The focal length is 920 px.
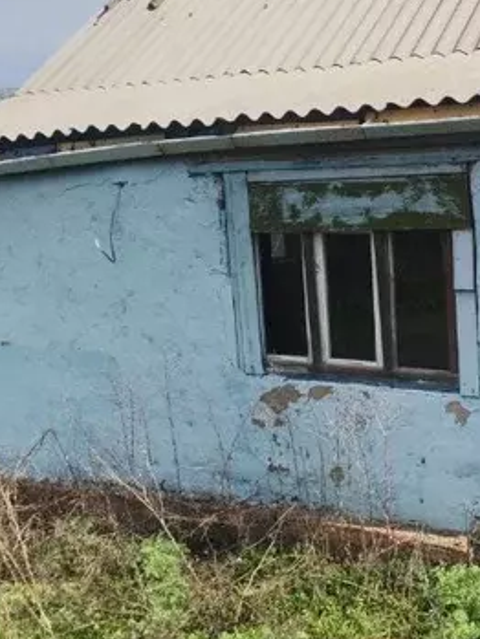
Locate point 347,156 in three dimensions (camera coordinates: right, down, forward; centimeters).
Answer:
(67, -102, 566)

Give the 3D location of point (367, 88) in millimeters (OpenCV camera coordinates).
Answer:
(820, -1495, 5820)

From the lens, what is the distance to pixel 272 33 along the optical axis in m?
7.78

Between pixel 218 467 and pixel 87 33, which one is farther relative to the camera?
pixel 87 33

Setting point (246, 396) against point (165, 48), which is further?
point (165, 48)

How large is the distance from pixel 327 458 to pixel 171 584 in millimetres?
1261

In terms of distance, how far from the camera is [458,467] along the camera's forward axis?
5.75 meters

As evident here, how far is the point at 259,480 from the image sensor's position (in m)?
6.62

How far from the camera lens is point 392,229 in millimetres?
5650

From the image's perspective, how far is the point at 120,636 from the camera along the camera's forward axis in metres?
5.48

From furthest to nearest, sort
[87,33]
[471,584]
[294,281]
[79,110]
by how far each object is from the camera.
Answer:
[87,33] → [79,110] → [294,281] → [471,584]

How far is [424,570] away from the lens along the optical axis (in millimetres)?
5490

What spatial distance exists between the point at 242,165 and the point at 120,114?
4.07 ft

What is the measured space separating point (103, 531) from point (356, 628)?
2312 mm

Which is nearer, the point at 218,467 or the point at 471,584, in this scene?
the point at 471,584

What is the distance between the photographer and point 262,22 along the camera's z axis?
802cm

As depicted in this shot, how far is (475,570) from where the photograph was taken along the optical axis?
540 centimetres

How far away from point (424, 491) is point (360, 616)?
0.99m

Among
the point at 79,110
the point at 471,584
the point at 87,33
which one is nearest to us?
the point at 471,584

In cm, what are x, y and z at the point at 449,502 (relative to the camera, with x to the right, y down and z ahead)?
(132, 114, 585)

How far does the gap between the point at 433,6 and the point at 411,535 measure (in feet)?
13.1

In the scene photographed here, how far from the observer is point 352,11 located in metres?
7.46

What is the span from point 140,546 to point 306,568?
1149 mm
